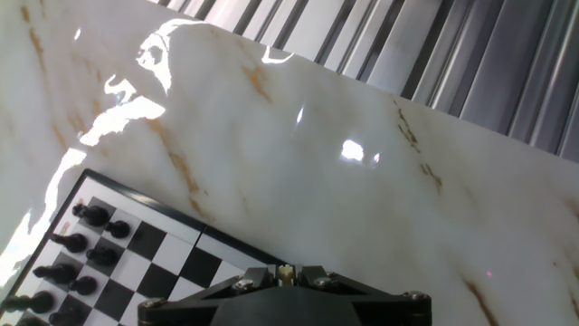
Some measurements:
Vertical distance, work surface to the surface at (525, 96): 0 mm
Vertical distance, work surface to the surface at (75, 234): 21 mm
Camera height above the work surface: 311 mm
